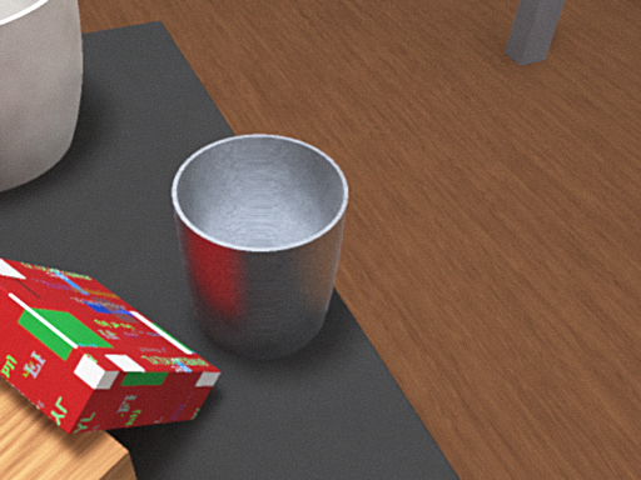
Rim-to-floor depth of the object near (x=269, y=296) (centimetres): 9.2
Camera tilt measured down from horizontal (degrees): 46
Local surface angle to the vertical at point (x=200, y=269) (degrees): 1
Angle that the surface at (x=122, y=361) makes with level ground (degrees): 50
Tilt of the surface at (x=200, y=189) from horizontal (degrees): 89
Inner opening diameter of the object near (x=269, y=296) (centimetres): 8.8
